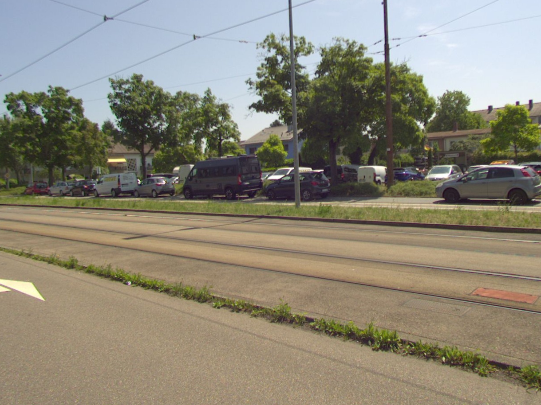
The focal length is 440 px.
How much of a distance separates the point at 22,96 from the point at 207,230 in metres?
48.0

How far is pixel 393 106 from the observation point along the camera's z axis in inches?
949

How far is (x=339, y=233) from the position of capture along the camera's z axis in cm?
1159

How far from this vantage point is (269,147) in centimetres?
6152

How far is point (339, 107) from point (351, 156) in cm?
2292

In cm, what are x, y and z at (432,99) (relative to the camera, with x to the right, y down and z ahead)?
(1876, -1153, 5020)

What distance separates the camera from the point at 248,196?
27.0 m

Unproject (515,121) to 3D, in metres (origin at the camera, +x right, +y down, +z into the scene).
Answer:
(22.67, -7.30, 40.12)

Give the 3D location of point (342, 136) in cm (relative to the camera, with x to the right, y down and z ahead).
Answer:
(400, -358, 2422)

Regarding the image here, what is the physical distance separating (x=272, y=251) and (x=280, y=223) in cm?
443

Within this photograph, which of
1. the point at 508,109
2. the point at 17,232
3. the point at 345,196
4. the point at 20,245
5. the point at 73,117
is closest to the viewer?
the point at 20,245

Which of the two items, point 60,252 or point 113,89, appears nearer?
point 60,252

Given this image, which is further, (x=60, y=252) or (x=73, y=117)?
(x=73, y=117)

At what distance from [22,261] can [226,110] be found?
845 inches

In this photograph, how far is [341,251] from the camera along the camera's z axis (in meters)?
8.90

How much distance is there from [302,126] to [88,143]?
26657mm

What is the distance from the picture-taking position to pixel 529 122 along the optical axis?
40321 mm

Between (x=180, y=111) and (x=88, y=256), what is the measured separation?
2899 centimetres

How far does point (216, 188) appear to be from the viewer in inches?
1082

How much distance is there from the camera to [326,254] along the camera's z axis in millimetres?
8708

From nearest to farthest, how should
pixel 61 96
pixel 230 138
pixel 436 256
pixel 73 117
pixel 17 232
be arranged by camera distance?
pixel 436 256 → pixel 17 232 → pixel 230 138 → pixel 61 96 → pixel 73 117

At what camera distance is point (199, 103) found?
30.8 metres

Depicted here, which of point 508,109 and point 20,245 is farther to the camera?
point 508,109
